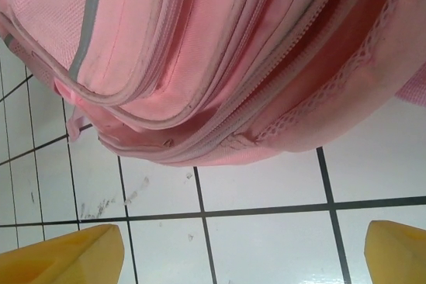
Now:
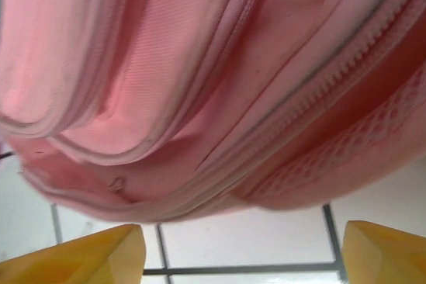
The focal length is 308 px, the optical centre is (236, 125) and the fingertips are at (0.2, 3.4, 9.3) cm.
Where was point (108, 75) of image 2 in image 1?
[166, 59]
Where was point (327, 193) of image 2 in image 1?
[304, 131]
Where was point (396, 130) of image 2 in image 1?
[342, 86]
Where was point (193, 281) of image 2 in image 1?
[223, 221]
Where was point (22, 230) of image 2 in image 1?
[97, 185]
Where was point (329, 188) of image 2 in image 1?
[305, 130]
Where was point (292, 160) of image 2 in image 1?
[287, 111]
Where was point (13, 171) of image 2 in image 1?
[92, 138]
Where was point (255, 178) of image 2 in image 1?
[260, 125]
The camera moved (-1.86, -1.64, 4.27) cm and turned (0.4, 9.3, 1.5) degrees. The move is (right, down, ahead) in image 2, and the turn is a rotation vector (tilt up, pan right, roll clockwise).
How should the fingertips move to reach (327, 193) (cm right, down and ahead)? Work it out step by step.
Same point in image 1: (304, 131)
Lens distortion: small
Without the rotation = (304, 131) rotated by (-0.4, -9.3, -1.5) degrees = (253, 132)
Parallax in x = 253 - 327 = -74 px
Pixels from centre = 253 - 236 = 17 px
Depth = (focal length · move right - pixels from centre · move ahead) / parallax = (308 · (-1.86) - 17 · 4.27) / (-74) = (-572.88 - 72.59) / (-74) = -645.47 / (-74) = 8.7 cm
Right of the camera = (x - centre x) · depth / focal length = (327 - 236) · 8.7 / 308 = 2.6 cm
Down from the camera = (y - centre y) · depth / focal length = (193 - 125) · 8.7 / 308 = 1.9 cm
From the fingertips = (right, down, depth) - fingertips = (2.6, 1.9, 8.7) - (0.2, 3.4, 9.3) = (2.4, -1.5, -0.6) cm
Between the fingers? maybe
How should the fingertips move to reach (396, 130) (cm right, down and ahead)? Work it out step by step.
Same point in image 1: (342, 86)
Lens distortion: small
Without the rotation = (342, 86) rotated by (-0.4, -9.3, -1.5) degrees = (288, 88)
Parallax in x = 288 - 396 = -108 px
Pixels from centre = 288 - 236 = 52 px
Depth = (focal length · move right - pixels from centre · move ahead) / parallax = (308 · (-1.86) - 52 · 4.27) / (-108) = (-572.88 - 222.04) / (-108) = -794.92 / (-108) = 7.4 cm
Right of the camera = (x - centre x) · depth / focal length = (396 - 236) · 7.4 / 308 = 3.8 cm
Down from the camera = (y - centre y) · depth / focal length = (130 - 125) · 7.4 / 308 = 0.1 cm
From the fingertips = (right, down, depth) - fingertips = (3.8, 0.1, 7.4) - (0.2, 3.4, 9.3) = (3.6, -3.3, -1.9) cm
Between the fingers? no
